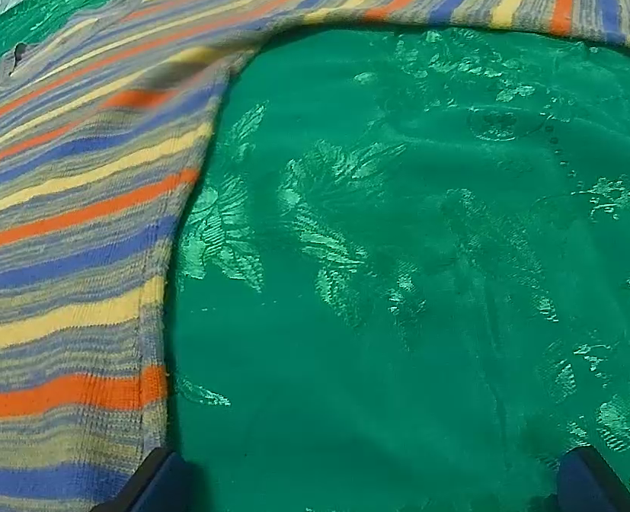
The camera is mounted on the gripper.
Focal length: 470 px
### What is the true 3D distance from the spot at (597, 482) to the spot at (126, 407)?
About 11.2 centimeters.

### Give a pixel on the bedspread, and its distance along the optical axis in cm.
(554, 294), 10.7 centimeters

